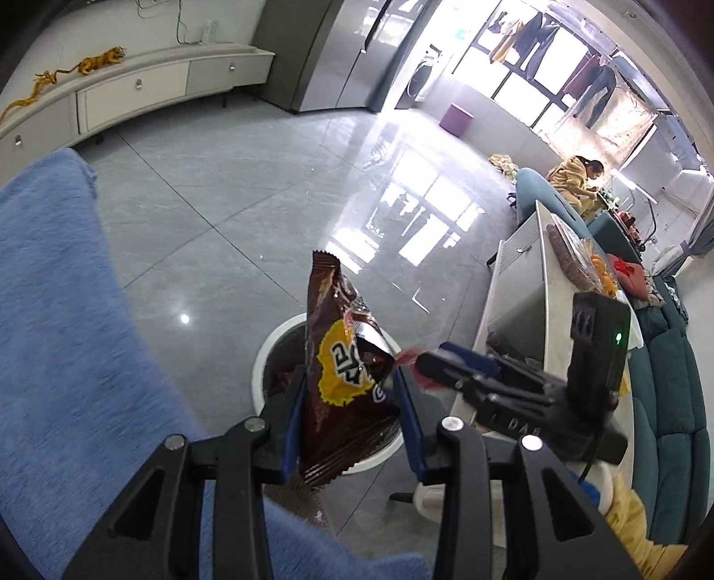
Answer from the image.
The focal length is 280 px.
- Given the brown snack wrapper at (344,375) and the white table at (554,286), return the one closer to the camera.
= brown snack wrapper
- What's the depth of the white-rimmed round trash bin at (263,357) in this frame (cm)? Leave out the unit.
= 35.5
- Camera distance of the spot at (288,212) (cm)? Leave out the unit.
= 92.4
- Where along the depth axis is the spot at (570,437), counting from the camera (cm)? Leave out the unit.
= 10.8
